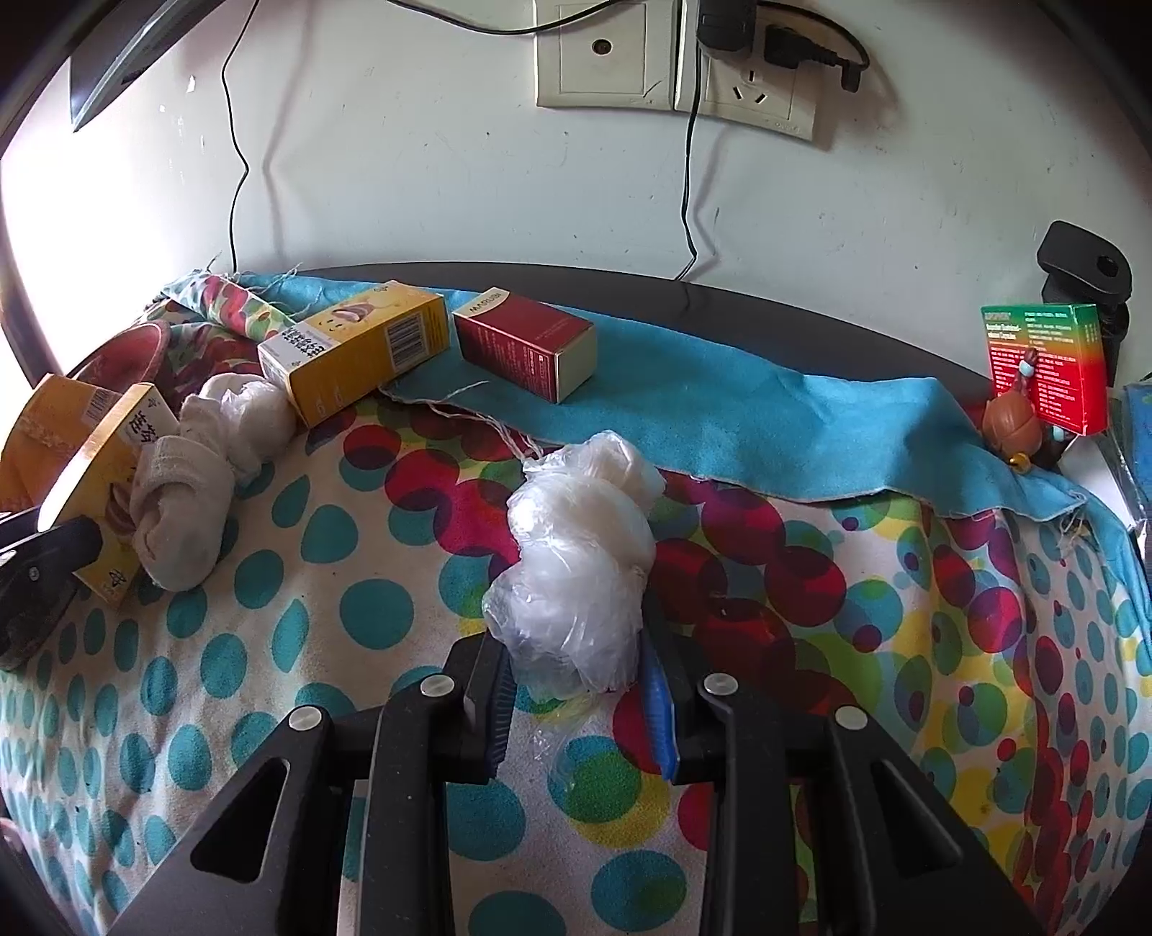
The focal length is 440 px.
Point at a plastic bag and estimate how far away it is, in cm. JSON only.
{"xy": [566, 609], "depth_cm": 9.3}
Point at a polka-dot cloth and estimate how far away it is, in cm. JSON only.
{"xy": [345, 521], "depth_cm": 14.6}
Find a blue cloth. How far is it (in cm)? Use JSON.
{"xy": [702, 407], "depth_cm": 18.4}
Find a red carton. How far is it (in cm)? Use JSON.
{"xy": [538, 345], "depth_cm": 17.0}
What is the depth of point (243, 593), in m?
0.13
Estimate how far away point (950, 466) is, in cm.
15.2
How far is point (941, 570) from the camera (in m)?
0.13
